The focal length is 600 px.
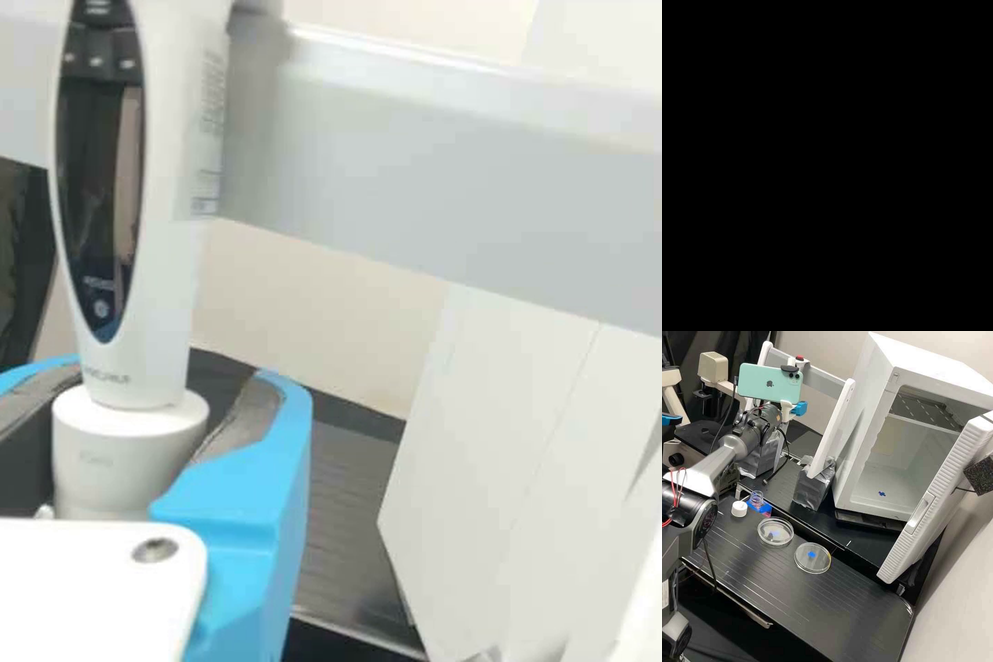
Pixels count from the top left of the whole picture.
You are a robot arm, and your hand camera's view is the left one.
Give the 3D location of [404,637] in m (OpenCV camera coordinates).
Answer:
(0.055, 0.226, 0.445)

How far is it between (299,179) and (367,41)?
3.5cm

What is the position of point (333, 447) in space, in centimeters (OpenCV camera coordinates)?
(0.2, 12.9, 66.4)

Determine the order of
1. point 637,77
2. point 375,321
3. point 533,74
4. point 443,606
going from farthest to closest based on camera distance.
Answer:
point 375,321
point 443,606
point 637,77
point 533,74

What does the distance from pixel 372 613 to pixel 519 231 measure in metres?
0.40

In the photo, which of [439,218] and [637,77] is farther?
[637,77]

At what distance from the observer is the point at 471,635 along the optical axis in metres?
0.34

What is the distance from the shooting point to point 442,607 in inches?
14.84

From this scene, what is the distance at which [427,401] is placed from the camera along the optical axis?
440 millimetres

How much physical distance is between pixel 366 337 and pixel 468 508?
67.2 cm

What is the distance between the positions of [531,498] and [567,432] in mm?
43

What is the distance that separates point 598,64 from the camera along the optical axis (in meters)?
0.29

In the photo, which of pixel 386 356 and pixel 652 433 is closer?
pixel 652 433

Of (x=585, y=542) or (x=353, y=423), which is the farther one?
(x=353, y=423)

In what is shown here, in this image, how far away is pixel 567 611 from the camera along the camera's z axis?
269 mm

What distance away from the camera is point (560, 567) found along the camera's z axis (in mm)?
275

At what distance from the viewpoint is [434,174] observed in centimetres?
14.1

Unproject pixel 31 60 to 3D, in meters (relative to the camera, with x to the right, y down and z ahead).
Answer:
(-0.081, -0.073, 0.167)

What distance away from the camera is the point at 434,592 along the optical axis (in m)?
0.39

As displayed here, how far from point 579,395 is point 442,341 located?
15.5 cm

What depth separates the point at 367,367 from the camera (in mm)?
1049

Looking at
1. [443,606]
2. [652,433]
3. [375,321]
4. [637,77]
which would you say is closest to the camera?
[652,433]

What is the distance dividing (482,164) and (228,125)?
2.51 inches
